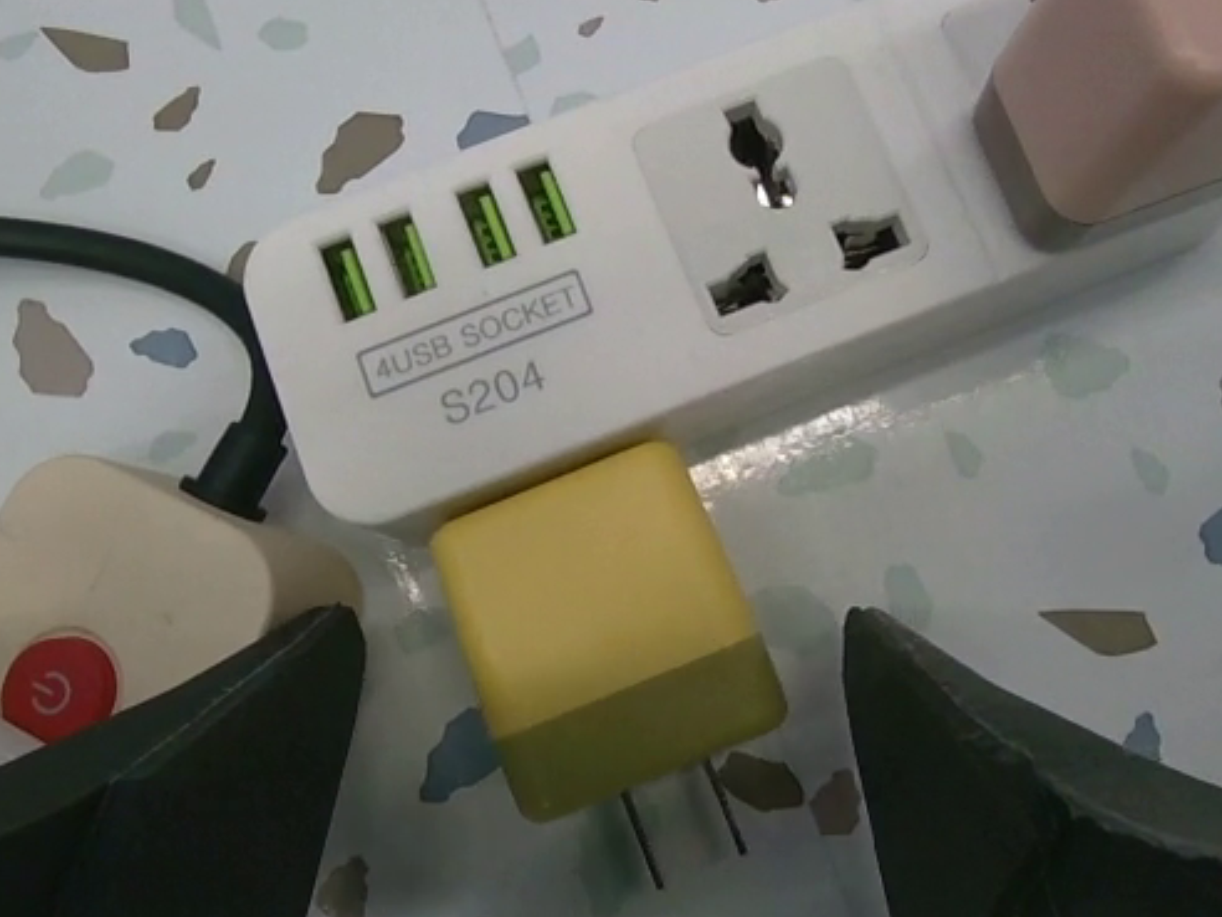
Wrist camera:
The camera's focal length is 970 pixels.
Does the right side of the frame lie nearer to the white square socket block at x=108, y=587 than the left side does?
No
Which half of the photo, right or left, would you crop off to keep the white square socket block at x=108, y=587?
Right
